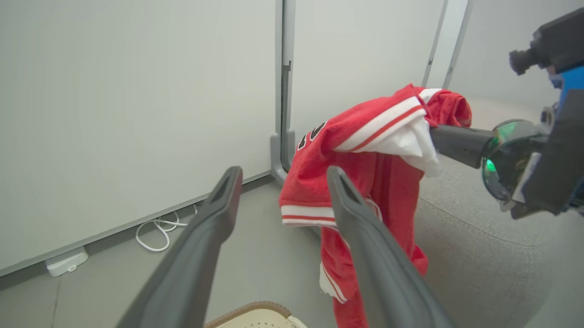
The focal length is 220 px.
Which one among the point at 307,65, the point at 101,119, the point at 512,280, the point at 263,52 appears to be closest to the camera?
the point at 512,280

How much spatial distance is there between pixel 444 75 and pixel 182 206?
1528 mm

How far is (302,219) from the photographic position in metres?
0.192

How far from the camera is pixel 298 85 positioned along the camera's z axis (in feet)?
2.804

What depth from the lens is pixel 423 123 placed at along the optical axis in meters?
0.156

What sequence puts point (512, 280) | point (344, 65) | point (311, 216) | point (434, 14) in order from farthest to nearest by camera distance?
point (434, 14), point (344, 65), point (512, 280), point (311, 216)

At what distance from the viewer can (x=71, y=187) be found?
0.537 meters

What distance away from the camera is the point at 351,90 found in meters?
1.045

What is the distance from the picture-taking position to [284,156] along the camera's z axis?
970 mm

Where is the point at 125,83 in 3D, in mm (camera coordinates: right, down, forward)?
(-406, -183, 528)

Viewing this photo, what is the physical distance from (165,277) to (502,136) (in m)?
0.192

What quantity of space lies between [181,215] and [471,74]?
61.14 inches

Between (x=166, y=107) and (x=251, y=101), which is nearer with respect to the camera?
(x=166, y=107)

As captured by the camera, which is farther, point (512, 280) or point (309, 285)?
point (309, 285)

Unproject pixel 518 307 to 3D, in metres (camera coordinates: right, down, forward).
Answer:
(0.325, 0.215, 0.296)

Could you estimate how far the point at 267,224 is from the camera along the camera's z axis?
2.567ft

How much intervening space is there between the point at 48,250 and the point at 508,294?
3.253ft

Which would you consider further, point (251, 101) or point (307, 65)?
point (307, 65)

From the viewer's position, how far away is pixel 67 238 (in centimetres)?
57.2

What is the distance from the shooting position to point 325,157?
0.600 feet

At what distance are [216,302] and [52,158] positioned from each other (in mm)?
521

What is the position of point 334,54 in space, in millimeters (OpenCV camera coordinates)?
(168, -419, 889)

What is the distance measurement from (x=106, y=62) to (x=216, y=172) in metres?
0.435
